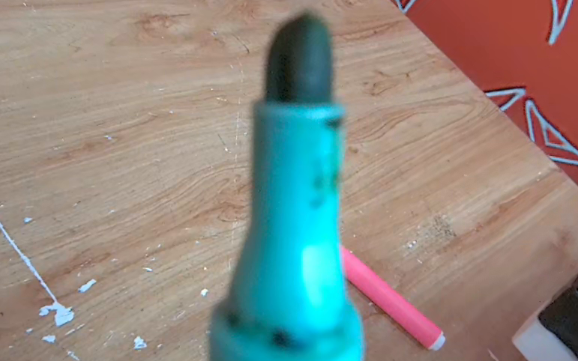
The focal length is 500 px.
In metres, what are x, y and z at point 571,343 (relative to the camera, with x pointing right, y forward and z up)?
(0.131, 0.243, -0.071)

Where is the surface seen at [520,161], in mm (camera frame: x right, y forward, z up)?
(250, 567, 19)

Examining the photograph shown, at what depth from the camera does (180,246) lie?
0.321 metres

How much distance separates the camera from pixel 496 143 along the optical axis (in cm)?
57.0

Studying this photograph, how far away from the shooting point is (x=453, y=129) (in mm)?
551

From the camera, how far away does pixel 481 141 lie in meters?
0.557

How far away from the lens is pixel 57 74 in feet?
1.202

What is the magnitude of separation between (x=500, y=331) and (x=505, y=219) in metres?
0.127

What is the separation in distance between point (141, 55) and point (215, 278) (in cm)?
20.1

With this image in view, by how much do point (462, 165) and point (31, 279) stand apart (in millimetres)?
403

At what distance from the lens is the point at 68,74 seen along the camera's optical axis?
371mm

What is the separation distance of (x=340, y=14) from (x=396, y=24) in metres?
0.086

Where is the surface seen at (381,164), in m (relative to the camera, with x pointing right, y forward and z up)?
(0.082, 0.462, 0.013)

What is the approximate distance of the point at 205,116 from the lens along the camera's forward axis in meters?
0.404

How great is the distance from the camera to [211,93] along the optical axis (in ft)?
1.393

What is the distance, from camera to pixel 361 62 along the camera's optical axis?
21.94 inches
